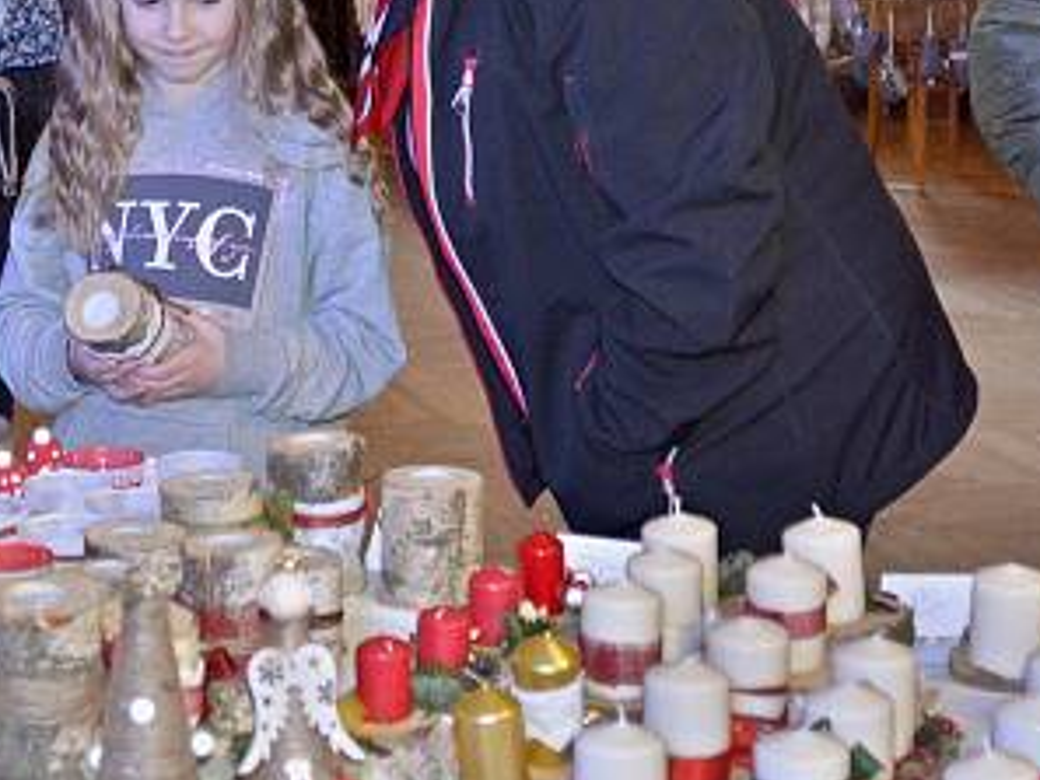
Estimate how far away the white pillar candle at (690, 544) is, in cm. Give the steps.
Endpoints: (645, 525), (720, 597)
Physical span ≈ 7.7 cm
Span in pixels = √((720 − 645)² + (597 − 525)²) = 104 px
Focal length ≈ 2850 px
Distance = focal length × physical span ÷ span in pixels = 2850 × 7.7 ÷ 104 = 211.0 cm
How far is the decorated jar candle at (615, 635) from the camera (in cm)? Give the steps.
Endpoints: (620, 582), (620, 704)
Physical span ≈ 8.6 cm
Span in pixels = 704 − 582 = 122 px
Distance = focal length × physical span ÷ span in pixels = 2850 × 8.6 ÷ 122 = 200.9 cm
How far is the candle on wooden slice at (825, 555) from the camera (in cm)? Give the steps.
Endpoints: (797, 521), (861, 620)
Physical span ≈ 8.5 cm
Span in pixels = √((861 − 797)² + (620 − 521)²) = 118 px
Distance = focal length × physical span ÷ span in pixels = 2850 × 8.5 ÷ 118 = 205.3 cm
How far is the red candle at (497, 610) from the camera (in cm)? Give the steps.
Endpoints: (494, 564), (494, 647)
Physical span ≈ 6.2 cm
Span in pixels = 647 − 564 = 83 px
Distance = focal length × physical span ÷ span in pixels = 2850 × 6.2 ÷ 83 = 212.9 cm
